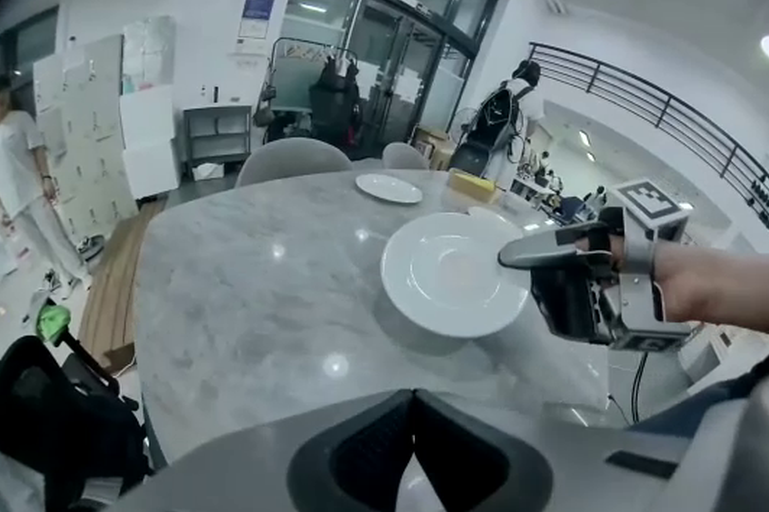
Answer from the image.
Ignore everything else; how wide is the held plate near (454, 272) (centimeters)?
12.3 cm
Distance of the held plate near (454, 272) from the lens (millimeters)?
217 mm
